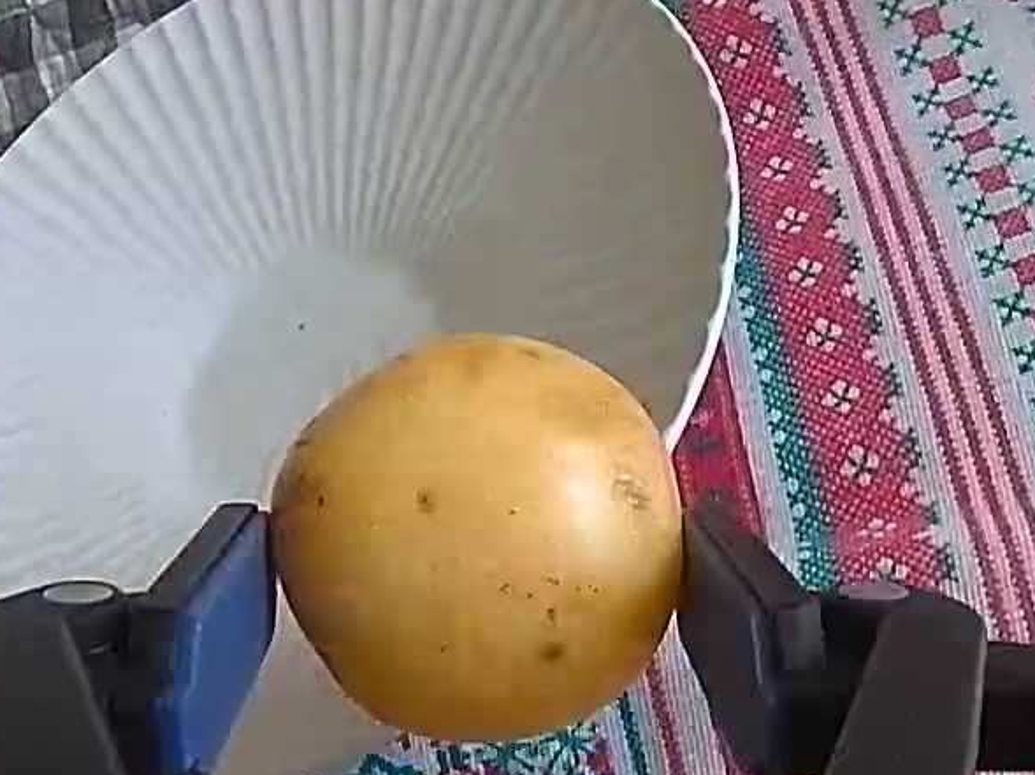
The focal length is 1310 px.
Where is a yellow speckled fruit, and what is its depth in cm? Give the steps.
Position in the image: (478, 510)
Edges: (313, 643), (659, 436)
Span in pixels = sqrt((659 - 313)**2 + (643 - 436)**2) = 403 px
Physical span ~ 4.1 cm
Distance = focal length * physical span / span in pixels = 1310 * 4.1 / 403 = 13.3 cm
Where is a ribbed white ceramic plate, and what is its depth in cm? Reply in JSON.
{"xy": [380, 144], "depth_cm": 30.6}
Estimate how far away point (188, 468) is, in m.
0.288
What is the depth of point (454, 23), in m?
0.300
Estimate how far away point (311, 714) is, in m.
0.204
